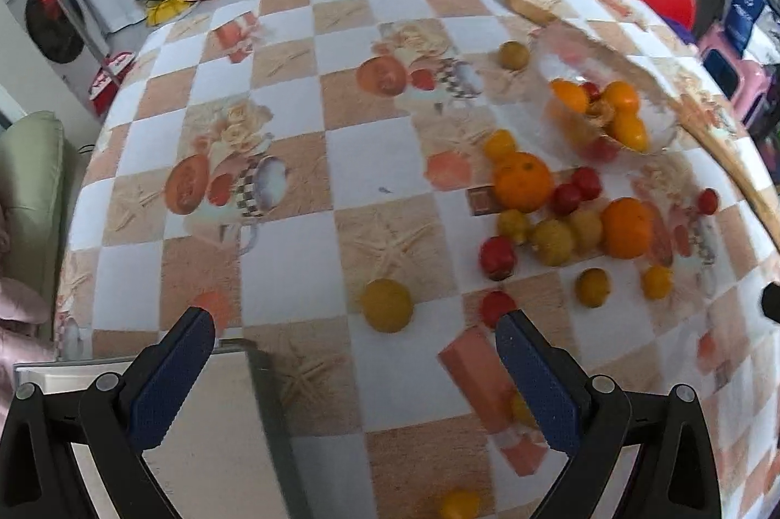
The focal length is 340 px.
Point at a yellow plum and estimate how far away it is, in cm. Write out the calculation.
Pixel: (387, 305)
Edge pixels: (377, 279), (397, 332)
Span in pixels = sqrt((397 - 377)**2 + (332 - 279)**2) = 57 px
True span ~ 2.9 cm
Distance from the camera = focal length * true span / span in pixels = 340 * 2.9 / 57 = 17.3 cm
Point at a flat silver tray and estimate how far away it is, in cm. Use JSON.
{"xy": [218, 442], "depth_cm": 14.1}
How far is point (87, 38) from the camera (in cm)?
84.5
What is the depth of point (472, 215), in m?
0.196
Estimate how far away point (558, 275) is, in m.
0.171
